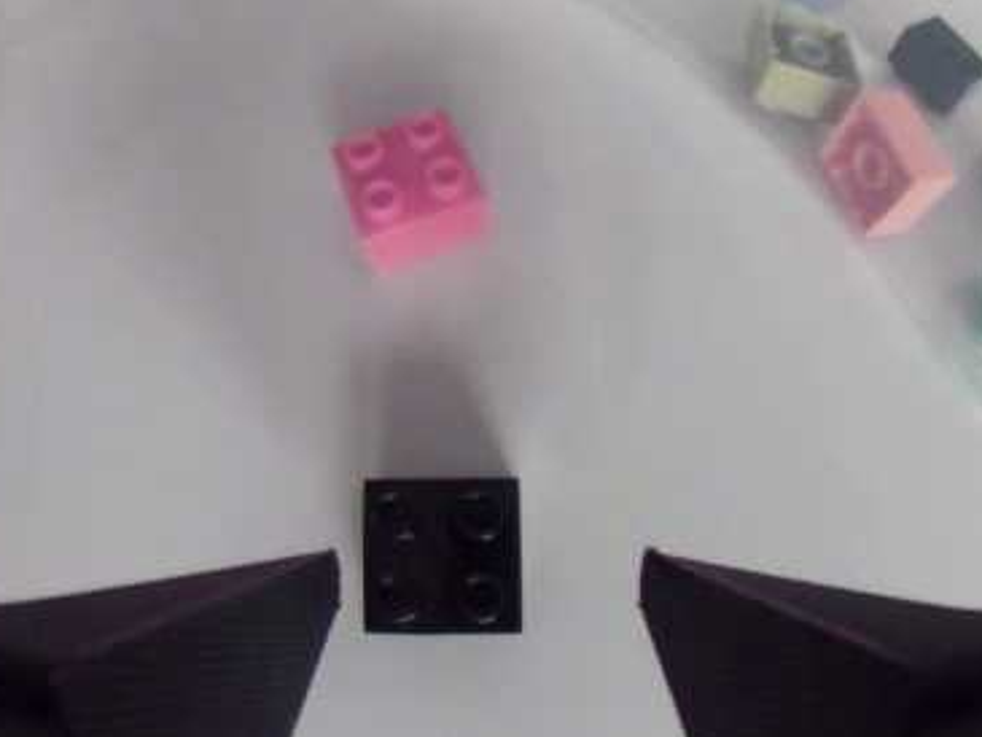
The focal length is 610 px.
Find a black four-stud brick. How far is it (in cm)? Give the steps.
Position in the image: (445, 552)
Endpoints: (364, 556), (517, 556)
Size in the image = 517 - 364 = 153 px
Actual size ≈ 3.0 cm
Depth = focal length × actual size / size in the image = 610 × 3.0 / 153 = 12.0 cm
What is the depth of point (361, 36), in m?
0.175
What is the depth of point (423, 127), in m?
0.139
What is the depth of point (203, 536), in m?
0.135
